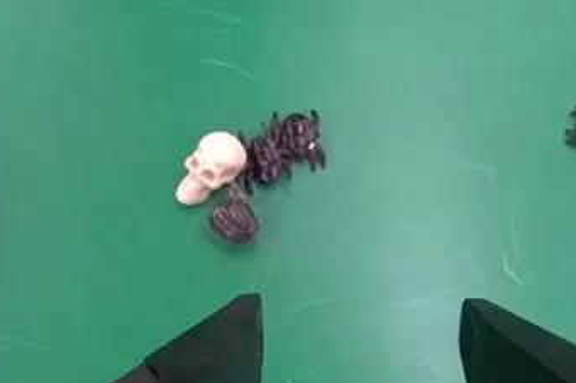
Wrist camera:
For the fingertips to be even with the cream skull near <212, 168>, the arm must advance 12.7 cm.
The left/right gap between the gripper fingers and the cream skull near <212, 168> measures 5.4 cm left.
